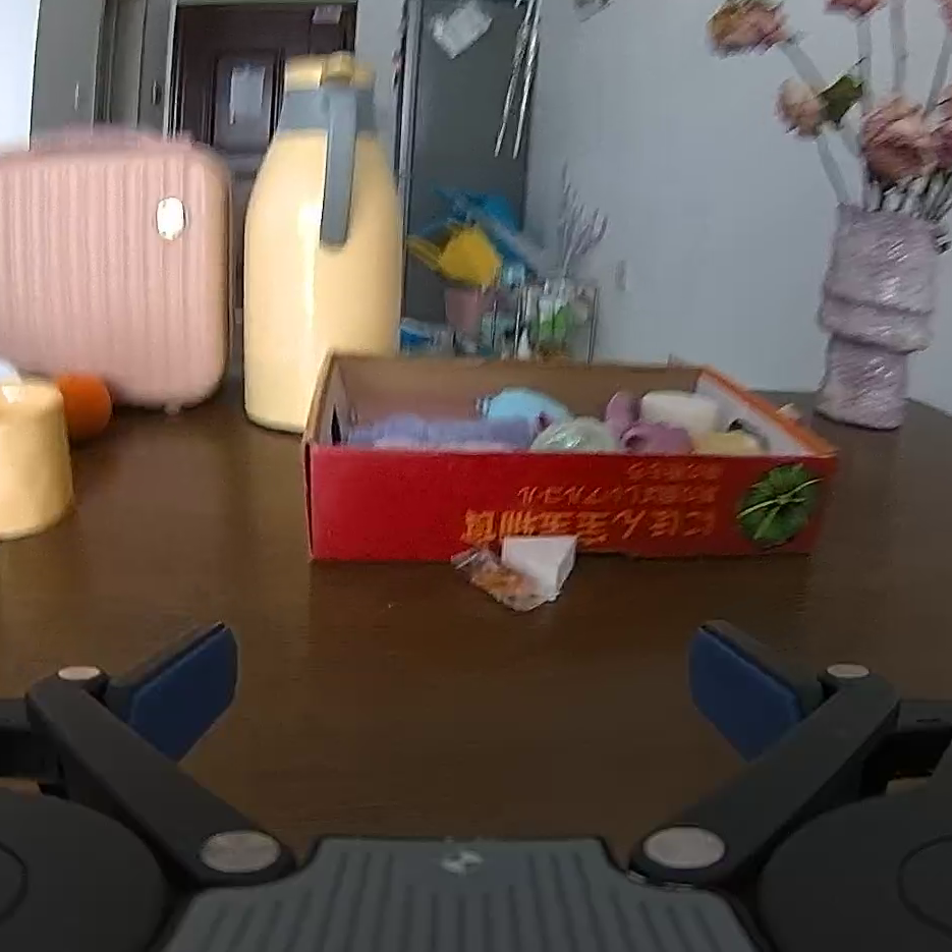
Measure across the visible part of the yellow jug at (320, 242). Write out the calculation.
Physical size ~ 13.2 cm
Endpoints: (245, 242), (402, 243)
Size in the image = sqrt((402 - 245)**2 + (243 - 242)**2) = 157 px
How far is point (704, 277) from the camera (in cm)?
162.5
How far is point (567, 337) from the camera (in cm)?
228.5
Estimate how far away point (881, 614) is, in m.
0.398
